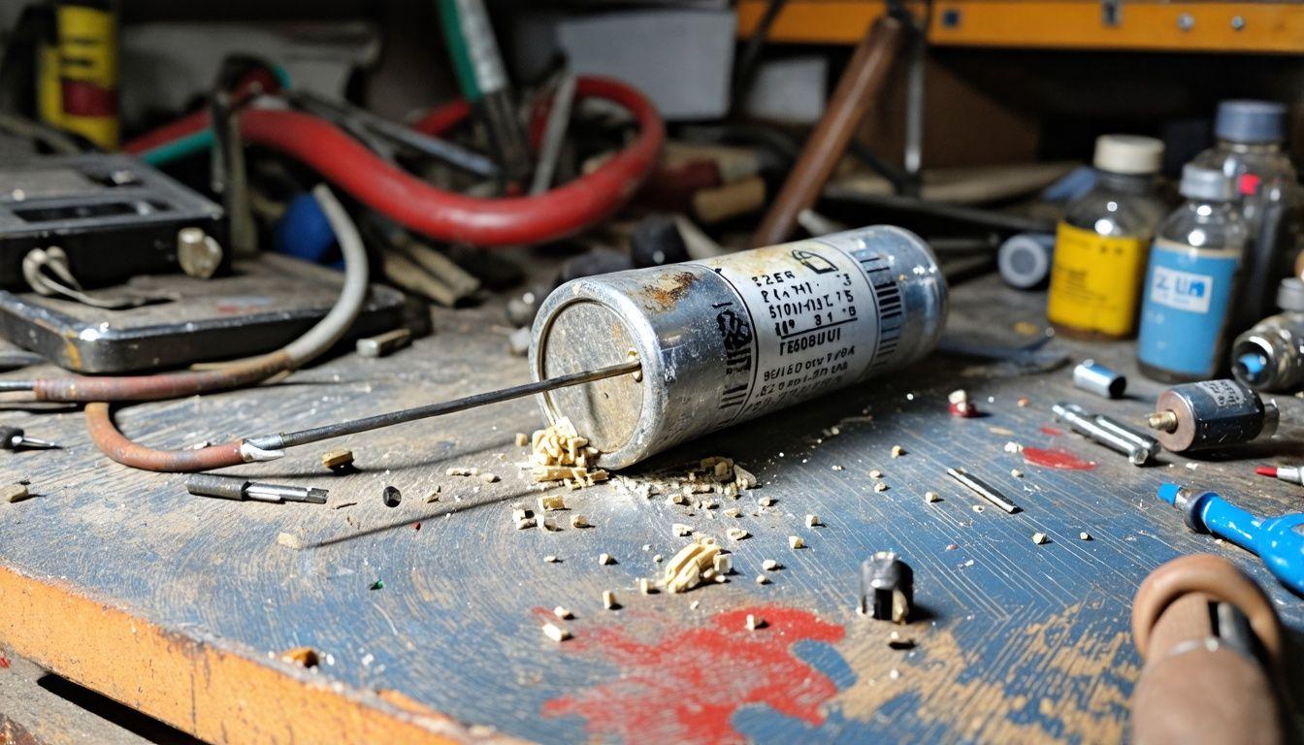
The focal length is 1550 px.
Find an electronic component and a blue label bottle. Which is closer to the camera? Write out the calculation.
Electronic component: at (250, 490), depth ≈ 46.2 cm
Blue label bottle: at (1192, 280), depth ≈ 55.7 cm
Depths: 46.2 < 55.7
Answer: electronic component
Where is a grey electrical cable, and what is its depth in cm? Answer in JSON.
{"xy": [345, 294], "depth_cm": 59.2}
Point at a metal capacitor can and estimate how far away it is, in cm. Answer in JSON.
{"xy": [737, 336], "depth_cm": 48.2}
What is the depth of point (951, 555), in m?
0.444
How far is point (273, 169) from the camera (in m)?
0.749
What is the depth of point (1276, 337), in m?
0.555
